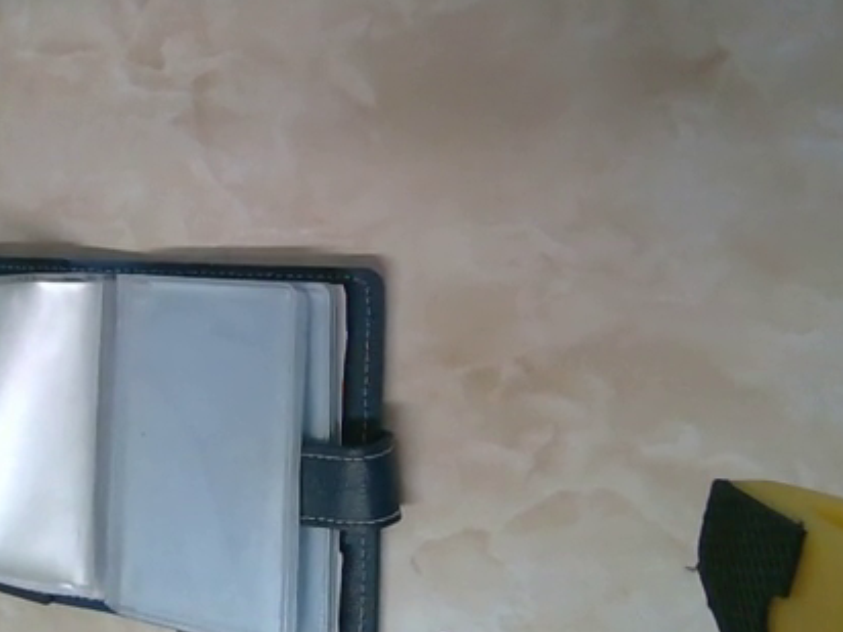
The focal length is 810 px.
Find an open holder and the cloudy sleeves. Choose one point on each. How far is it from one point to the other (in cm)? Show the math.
Open holder: pixel (146, 465), depth ≈ 22.7 cm
Cloudy sleeves: pixel (3, 422), depth ≈ 24.4 cm
Offset in the image plane ≈ 4.8 cm
Depth offset = 24.4 − 22.7 = 1.7 cm
Total distance = √(offset in the image plane² + depth offset²) = √(4.8² + 1.7²) = 5.1 cm
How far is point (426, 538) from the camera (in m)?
0.204
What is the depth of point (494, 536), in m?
0.198
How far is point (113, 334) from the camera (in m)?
0.235
